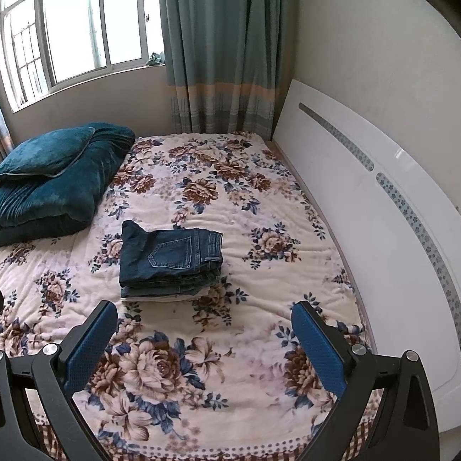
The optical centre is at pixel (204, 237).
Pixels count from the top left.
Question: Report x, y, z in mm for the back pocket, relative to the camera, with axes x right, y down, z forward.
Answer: (-78, 42, 566)

